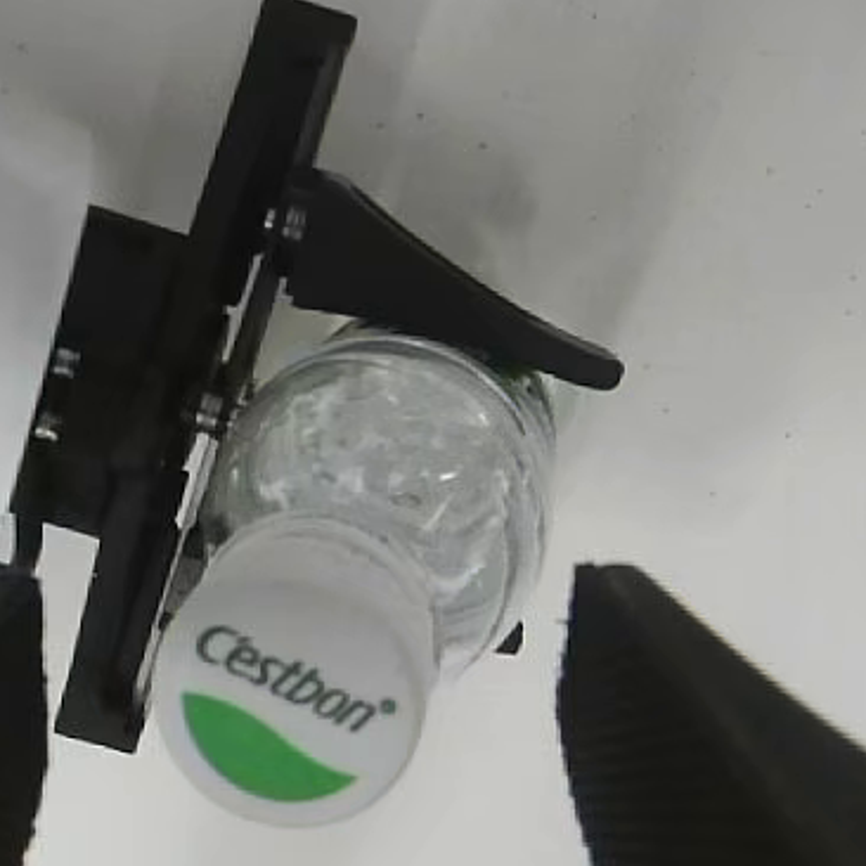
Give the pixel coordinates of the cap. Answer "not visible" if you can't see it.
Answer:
<292, 701>
